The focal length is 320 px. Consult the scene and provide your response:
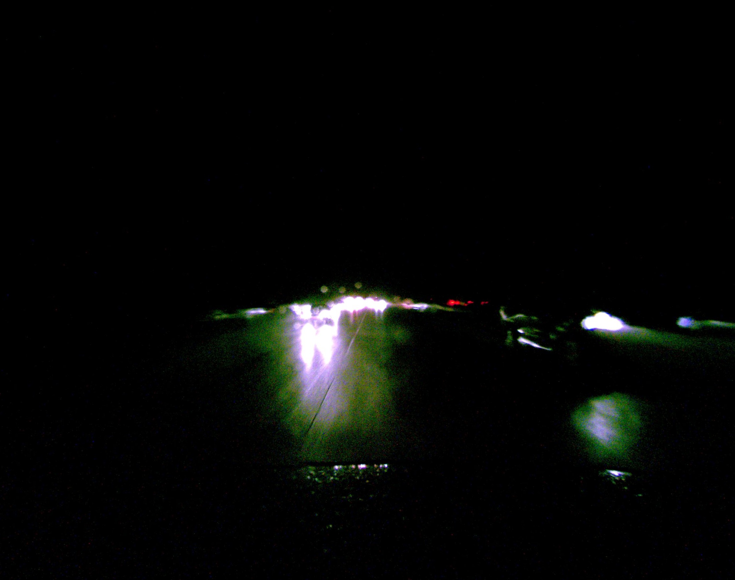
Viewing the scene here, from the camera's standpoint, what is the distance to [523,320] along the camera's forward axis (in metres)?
9.12

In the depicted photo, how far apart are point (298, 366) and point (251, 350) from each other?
4.16m

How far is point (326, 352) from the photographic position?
10.8 metres

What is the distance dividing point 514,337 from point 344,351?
17.5 ft

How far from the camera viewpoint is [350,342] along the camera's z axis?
13.3 m

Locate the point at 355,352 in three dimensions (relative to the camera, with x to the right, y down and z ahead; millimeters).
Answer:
(-399, 2012, 10533)

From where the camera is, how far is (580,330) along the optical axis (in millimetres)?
8282

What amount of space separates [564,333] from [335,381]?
905 centimetres

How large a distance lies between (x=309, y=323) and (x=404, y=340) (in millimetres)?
13382

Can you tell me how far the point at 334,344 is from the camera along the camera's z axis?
12810 millimetres

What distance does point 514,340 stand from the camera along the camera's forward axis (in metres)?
9.25

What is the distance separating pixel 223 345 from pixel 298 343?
3284 mm

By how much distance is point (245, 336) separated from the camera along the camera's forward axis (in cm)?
1678

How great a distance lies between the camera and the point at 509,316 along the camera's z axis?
967 centimetres

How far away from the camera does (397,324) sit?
22928 millimetres

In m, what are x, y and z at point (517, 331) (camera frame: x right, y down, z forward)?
(4.27, 1.16, 9.12)

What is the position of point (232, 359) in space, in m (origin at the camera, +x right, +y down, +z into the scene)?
(-4.23, 2.16, 10.20)
